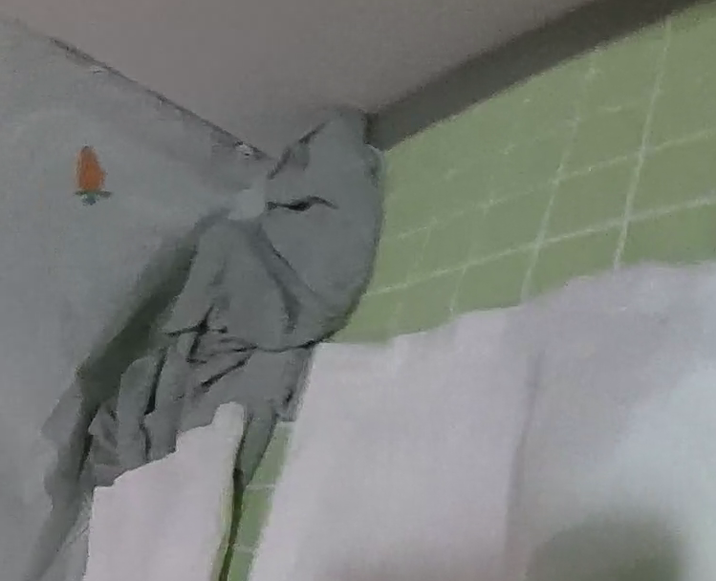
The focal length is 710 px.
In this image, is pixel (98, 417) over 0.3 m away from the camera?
yes
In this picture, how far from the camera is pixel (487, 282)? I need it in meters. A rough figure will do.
The depth is 0.31 m.
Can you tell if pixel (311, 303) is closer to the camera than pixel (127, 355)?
yes
